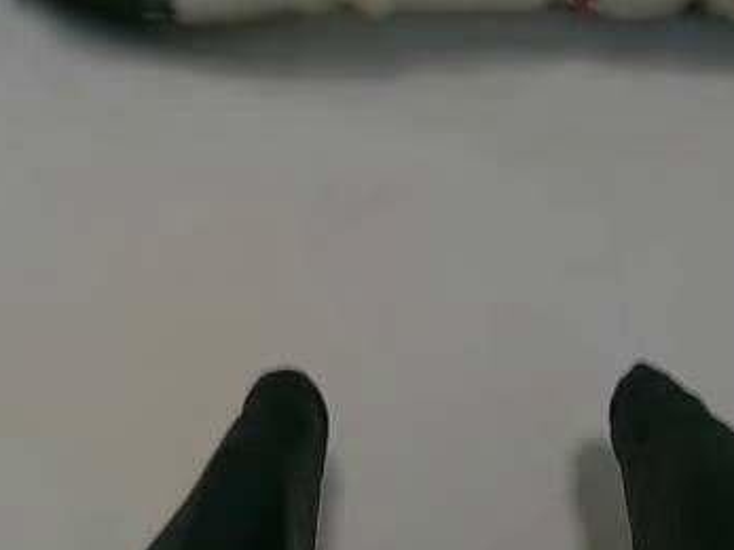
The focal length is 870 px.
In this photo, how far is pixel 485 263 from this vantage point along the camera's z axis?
16.4 centimetres

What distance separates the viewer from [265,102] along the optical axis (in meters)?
0.20

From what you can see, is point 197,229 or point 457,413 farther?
point 197,229

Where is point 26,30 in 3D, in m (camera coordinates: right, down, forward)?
(-0.086, -0.062, 0.220)

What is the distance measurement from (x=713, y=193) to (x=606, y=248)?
0.090ft

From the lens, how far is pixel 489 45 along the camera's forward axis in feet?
0.66

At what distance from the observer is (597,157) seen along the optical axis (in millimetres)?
179

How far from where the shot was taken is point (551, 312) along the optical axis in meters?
0.15

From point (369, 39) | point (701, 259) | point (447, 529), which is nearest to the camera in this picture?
point (447, 529)

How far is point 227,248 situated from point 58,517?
2.32 inches

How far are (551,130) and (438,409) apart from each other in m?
0.07

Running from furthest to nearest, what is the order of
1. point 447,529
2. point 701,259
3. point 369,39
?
point 369,39
point 701,259
point 447,529

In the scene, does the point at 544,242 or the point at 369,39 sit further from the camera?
the point at 369,39

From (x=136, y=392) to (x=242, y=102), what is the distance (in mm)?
75

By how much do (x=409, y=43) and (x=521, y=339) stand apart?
0.09 metres

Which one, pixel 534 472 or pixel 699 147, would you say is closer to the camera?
pixel 534 472

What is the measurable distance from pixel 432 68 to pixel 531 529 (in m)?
0.11

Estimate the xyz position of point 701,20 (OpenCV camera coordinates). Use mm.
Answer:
(80, -61, 201)

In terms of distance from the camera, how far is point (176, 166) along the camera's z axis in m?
0.19

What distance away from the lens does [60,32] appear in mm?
218

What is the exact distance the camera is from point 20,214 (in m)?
0.18

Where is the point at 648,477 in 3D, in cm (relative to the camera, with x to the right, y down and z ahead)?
(2.9, 2.1, 8.8)

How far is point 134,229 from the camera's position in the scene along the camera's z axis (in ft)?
0.58
